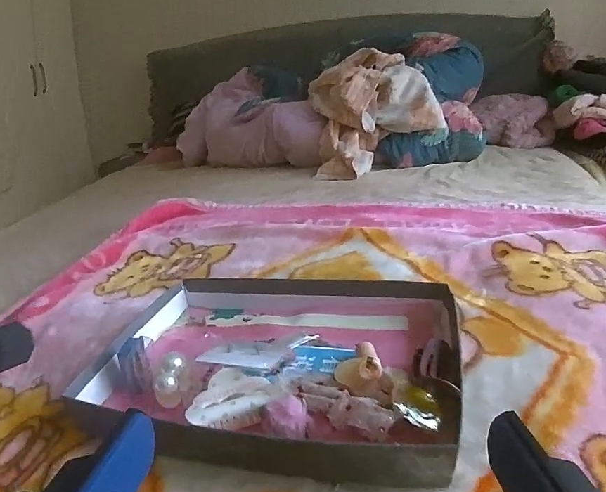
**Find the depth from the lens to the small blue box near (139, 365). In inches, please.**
About 13.6 in

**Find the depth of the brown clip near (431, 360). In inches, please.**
About 12.5 in

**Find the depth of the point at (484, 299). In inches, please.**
About 17.8 in

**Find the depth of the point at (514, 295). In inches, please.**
About 17.5 in

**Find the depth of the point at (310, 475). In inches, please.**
About 9.8 in

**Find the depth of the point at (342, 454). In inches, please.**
About 9.2 in

